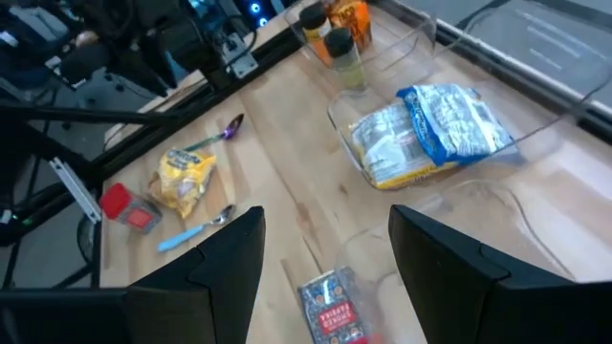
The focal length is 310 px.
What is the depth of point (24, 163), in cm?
276.8
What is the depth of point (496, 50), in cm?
45.0
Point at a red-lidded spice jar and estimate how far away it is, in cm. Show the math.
Position in the image: (128, 209)
Edge pixels: (104, 194), (154, 226)
Span in the image = √((154 - 104)² + (226 - 194)²) = 59 px
Real span ≈ 9.7 cm
Depth = focal length × real span / span in the image = 310 × 9.7 / 59 = 51.0 cm
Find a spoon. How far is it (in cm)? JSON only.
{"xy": [168, 244], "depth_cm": 51.5}
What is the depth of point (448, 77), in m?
0.481
